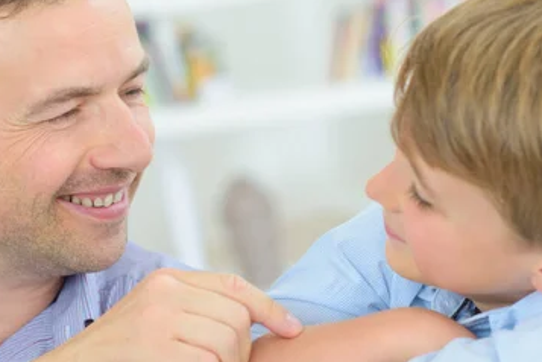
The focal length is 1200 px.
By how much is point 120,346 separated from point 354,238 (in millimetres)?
286

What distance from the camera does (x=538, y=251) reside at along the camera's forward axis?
3.57ft

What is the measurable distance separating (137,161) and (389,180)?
1.86 ft

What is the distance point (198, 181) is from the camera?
478 cm

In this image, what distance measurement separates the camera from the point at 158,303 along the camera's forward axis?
1.18 metres

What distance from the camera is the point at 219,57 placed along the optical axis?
13.4 feet

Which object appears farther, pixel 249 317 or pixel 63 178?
pixel 63 178

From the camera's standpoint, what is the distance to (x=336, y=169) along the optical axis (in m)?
4.72

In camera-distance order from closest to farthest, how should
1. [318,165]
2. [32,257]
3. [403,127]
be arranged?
[403,127], [32,257], [318,165]

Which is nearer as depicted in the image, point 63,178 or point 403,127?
point 403,127

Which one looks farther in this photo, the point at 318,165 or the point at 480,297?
the point at 318,165

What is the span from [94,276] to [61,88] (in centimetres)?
26

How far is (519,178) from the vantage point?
1.05 m

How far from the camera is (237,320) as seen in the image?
1154 millimetres

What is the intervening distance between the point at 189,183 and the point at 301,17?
77cm

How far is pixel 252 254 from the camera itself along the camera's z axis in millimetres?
4063

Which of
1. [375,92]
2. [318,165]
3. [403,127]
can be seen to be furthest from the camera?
[318,165]

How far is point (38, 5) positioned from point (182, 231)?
2.63 meters

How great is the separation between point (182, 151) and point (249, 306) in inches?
143

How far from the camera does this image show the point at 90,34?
1.60 m

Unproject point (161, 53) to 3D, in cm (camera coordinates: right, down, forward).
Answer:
(-36, -42, 398)

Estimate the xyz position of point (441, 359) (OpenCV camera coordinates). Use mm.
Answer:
(148, 155, 1050)

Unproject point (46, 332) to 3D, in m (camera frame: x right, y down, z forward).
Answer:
(-0.30, 0.20, 1.61)
